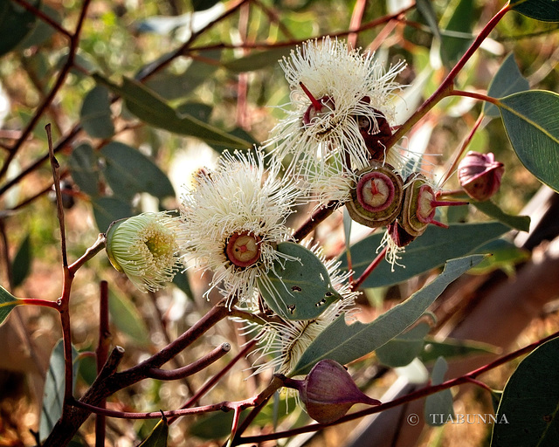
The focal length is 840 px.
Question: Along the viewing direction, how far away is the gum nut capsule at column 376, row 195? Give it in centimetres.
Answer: It's about 27.0 centimetres away.

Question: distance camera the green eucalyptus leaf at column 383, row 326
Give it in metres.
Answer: Maybe 0.273 metres.

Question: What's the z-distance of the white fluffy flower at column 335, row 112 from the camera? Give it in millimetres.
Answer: Around 292 millimetres.

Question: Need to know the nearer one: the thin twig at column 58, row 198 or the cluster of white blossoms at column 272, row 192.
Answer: The thin twig, by the look of it.

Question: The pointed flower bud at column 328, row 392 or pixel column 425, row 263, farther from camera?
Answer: Looks like pixel column 425, row 263.

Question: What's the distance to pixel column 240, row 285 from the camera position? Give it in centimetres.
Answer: Approximately 28.2 centimetres.

